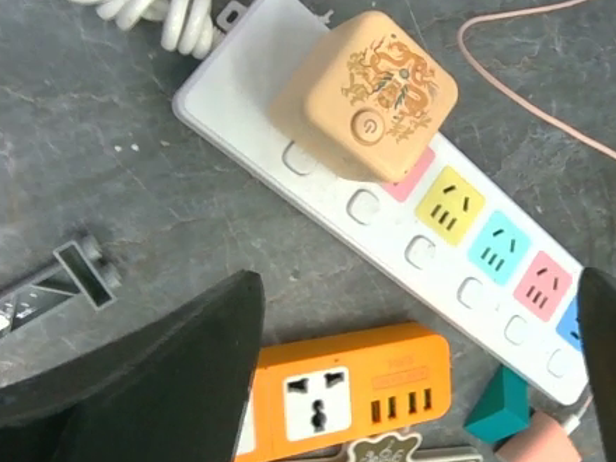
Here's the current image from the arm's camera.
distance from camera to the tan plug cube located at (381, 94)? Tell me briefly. Roughly 247 millimetres.
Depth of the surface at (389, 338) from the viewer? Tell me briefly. Looks like 336 millimetres.
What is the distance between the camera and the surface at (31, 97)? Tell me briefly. 296 millimetres or so.
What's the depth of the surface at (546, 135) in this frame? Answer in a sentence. It's 377 millimetres away.
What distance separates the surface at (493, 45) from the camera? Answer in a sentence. The camera is 359 millimetres from the surface at (493, 45).
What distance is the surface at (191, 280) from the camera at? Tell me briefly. Depth: 325 millimetres.
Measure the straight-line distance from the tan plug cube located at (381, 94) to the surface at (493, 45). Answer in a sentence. My estimate is 152 millimetres.
